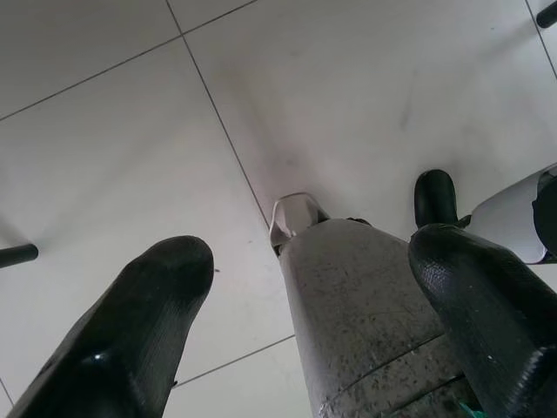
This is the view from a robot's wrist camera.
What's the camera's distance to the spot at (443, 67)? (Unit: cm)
58.9
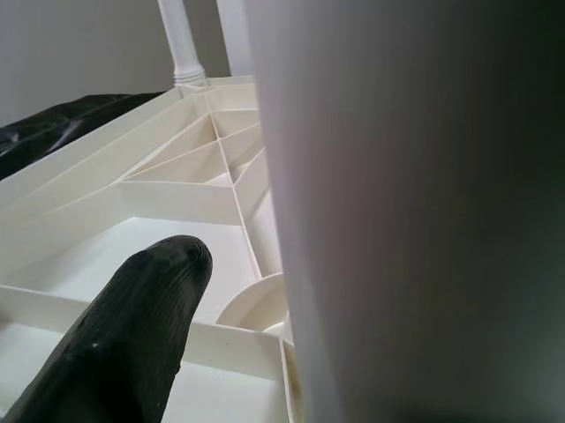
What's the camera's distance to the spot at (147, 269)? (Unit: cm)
7.3
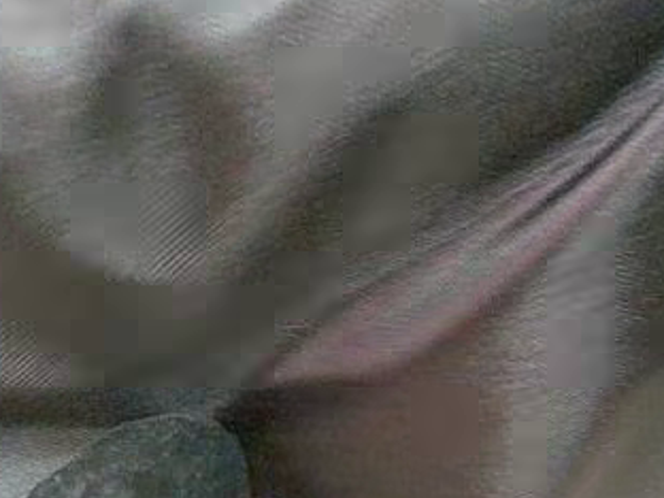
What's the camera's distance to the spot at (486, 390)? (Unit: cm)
9.9
